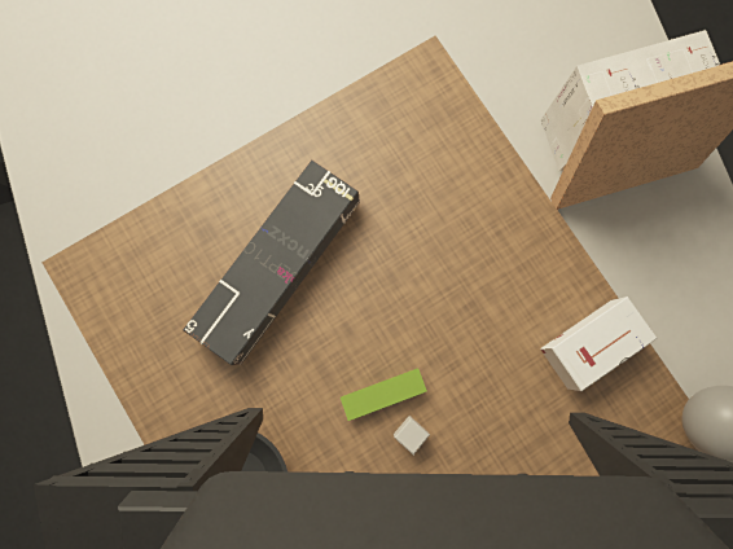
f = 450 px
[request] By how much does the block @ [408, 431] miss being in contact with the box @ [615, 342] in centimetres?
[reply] About 11.2 centimeters.
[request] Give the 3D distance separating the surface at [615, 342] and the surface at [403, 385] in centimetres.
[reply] About 16.4 centimeters.
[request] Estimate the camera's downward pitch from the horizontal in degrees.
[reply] About 79 deg.
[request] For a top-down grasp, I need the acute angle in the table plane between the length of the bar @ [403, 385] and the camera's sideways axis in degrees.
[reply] About 20 deg.
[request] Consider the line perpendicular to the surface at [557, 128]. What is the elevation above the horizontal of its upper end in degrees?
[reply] About 0 deg.
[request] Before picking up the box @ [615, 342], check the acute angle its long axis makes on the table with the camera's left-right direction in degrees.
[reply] About 33 deg.
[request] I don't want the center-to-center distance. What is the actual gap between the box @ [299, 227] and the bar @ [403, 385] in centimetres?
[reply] About 8.0 centimeters.
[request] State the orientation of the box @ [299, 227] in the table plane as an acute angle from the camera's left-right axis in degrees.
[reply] About 55 deg.
